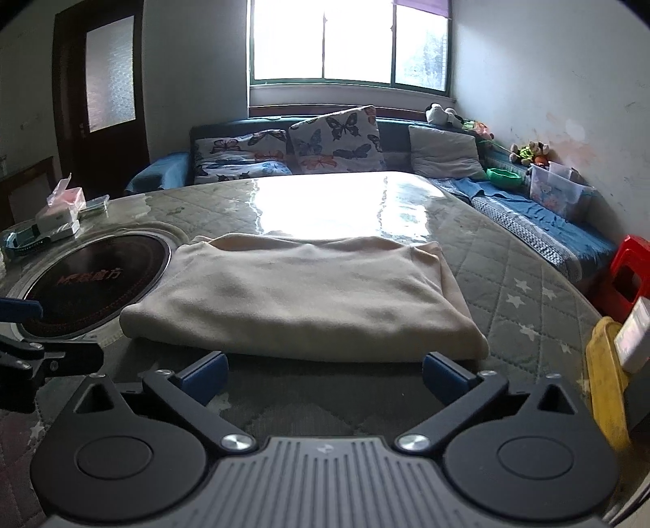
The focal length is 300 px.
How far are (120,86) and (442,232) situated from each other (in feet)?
9.06

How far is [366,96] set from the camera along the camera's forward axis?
243.4cm

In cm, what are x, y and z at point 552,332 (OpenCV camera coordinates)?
(21.6, 4.8, 22.4)

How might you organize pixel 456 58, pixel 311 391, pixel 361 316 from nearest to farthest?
pixel 311 391
pixel 361 316
pixel 456 58

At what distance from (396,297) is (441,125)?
2430mm

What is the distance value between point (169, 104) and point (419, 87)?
240.6 cm

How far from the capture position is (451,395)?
3.90 inches

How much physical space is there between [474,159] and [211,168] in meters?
1.90

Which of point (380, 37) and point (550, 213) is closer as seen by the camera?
point (550, 213)

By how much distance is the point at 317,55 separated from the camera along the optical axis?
2.26 metres

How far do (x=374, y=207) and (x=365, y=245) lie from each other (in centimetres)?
18.4

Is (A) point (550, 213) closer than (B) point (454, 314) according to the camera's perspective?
No

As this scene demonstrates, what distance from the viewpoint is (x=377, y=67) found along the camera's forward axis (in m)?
2.42

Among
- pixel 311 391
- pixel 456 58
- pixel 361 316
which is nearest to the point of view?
pixel 311 391

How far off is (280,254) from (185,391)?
204mm

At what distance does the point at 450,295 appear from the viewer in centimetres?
24.9

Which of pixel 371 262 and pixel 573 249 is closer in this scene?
pixel 371 262

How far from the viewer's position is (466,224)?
1.380ft

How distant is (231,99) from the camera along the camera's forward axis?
70.27 inches

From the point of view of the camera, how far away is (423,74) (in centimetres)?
250.8

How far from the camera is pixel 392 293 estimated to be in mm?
234

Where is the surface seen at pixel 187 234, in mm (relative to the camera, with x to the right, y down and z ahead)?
(-187, -64, 379)

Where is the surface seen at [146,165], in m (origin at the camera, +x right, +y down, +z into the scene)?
(-1.395, -0.909, 1.932)
